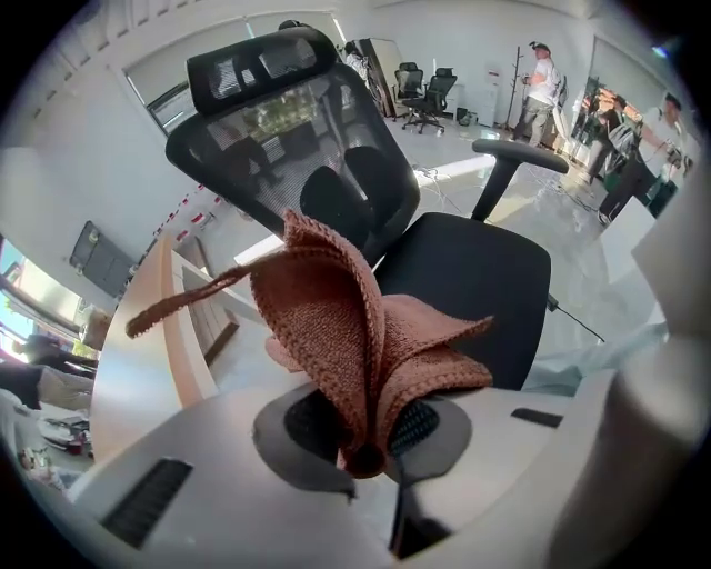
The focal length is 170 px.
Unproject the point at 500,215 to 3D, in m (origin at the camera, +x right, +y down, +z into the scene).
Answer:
(1.162, -0.555, 1.046)

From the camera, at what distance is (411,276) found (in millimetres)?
436

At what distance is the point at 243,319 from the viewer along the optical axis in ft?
3.355

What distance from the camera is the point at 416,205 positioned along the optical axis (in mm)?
538

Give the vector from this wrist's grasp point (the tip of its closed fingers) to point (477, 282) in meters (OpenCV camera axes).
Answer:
(0.304, -0.057, 0.267)

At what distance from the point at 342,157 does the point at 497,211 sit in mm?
1413

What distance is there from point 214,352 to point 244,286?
21.58 inches

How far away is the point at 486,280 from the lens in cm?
37.3

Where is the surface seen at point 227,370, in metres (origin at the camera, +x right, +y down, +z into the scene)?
(-0.849, 0.574, 0.882)

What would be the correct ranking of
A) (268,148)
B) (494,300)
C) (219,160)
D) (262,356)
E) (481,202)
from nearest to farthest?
(219,160)
(268,148)
(494,300)
(481,202)
(262,356)

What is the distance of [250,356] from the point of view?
907 mm

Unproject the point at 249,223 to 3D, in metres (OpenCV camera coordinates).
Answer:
(-1.180, -0.671, 1.634)

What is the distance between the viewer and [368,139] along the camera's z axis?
36.6cm

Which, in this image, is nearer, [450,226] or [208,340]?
[450,226]

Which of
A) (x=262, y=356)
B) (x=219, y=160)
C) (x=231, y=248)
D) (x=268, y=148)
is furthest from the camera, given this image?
(x=231, y=248)

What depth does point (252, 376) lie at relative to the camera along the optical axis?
84.9 cm

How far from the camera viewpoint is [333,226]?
14.88 inches

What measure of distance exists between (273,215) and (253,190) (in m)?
0.060

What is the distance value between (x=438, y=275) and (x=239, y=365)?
1198 millimetres

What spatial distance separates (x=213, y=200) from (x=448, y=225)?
2829 mm

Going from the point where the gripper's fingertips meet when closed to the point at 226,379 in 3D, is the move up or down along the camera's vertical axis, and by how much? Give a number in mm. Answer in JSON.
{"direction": "down", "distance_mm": 575}

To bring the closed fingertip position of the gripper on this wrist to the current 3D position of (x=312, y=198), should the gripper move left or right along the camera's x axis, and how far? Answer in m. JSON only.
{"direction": "left", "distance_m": 0.099}

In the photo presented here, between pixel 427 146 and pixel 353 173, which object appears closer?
pixel 353 173

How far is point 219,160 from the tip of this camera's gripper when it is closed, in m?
0.377

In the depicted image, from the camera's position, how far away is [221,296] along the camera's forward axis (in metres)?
0.473

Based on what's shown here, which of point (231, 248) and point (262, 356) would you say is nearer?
point (262, 356)

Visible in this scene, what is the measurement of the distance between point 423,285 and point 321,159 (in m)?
0.386
